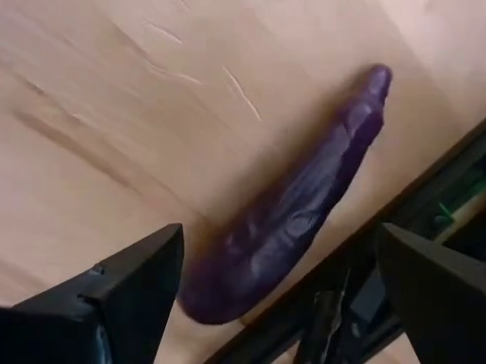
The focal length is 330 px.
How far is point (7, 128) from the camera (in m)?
0.163
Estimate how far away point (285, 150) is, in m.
0.187
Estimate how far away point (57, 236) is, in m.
0.191
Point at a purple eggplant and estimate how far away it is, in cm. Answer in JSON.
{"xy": [249, 261], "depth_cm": 17.3}
